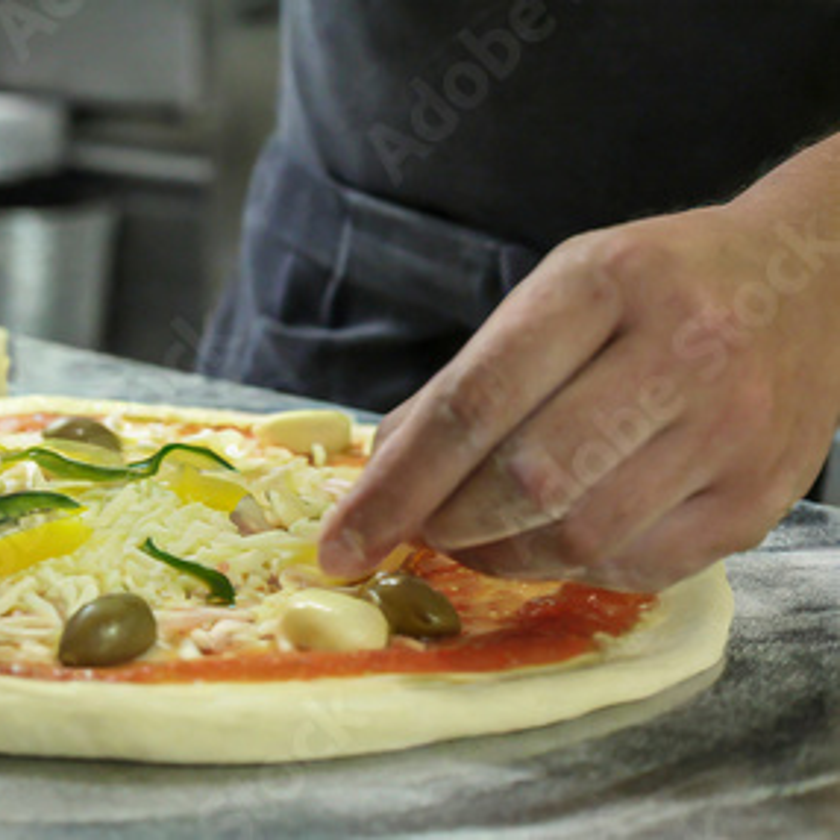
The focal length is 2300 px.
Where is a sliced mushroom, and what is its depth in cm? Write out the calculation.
Pixel: (333, 621)
Opposite edges: (280, 618), (389, 630)
Apparent span = sqrt((389 - 280)^2 + (630 - 618)^2) = 110 px
True span: about 2.7 cm
Depth = focal length * true span / apparent span = 2300 * 2.7 / 110 = 56.5 cm
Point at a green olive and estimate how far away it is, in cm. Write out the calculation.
Pixel: (412, 606)
Opposite edges: (368, 583), (459, 630)
Apparent span = sqrt((459 - 368)^2 + (630 - 583)^2) = 102 px
True span: about 2.6 cm
Depth = focal length * true span / apparent span = 2300 * 2.6 / 102 = 58.6 cm
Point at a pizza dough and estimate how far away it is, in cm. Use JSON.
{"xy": [33, 700], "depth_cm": 54.3}
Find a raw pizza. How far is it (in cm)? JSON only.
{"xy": [69, 600], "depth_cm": 59.4}
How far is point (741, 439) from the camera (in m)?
0.528
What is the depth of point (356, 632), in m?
0.576
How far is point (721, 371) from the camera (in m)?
0.523
